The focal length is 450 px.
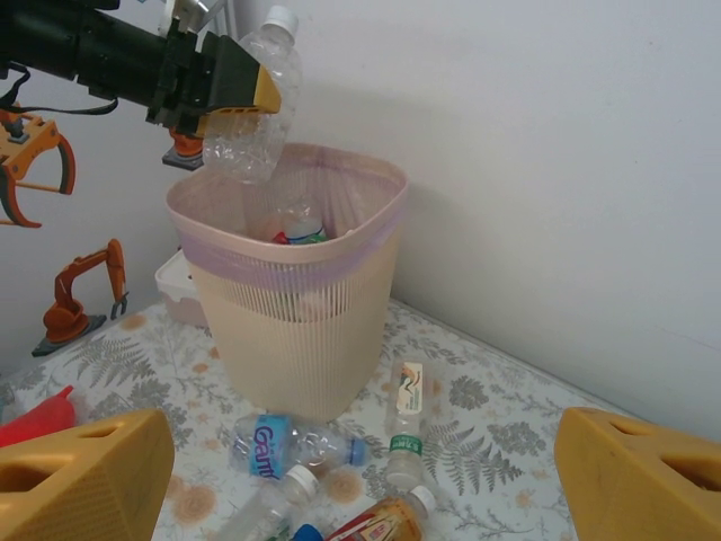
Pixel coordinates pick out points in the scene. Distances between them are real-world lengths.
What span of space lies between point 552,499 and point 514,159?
1.444 feet

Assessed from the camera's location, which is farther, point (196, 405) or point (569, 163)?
point (196, 405)

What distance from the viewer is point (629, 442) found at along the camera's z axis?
0.07 meters

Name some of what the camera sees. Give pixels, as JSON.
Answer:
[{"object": "clear bottle", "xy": [250, 149]}]

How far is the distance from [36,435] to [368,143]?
627 millimetres

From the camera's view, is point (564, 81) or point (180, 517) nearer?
point (180, 517)

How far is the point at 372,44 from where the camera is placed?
2.252 ft

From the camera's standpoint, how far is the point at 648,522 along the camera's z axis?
0.07m

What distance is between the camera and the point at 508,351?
0.77m

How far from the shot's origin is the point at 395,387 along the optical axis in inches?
23.10

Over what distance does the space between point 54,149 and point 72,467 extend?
747 millimetres

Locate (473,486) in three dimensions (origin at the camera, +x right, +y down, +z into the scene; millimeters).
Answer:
(135, 262, 533)

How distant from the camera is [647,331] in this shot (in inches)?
23.95

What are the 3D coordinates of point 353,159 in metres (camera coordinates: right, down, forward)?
(-0.012, -0.149, 0.602)

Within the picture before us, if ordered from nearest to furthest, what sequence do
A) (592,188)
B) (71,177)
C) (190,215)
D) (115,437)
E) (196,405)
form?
(115,437)
(190,215)
(592,188)
(196,405)
(71,177)

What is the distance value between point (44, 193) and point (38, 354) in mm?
282

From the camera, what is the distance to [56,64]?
319 millimetres

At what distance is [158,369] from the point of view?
0.68m
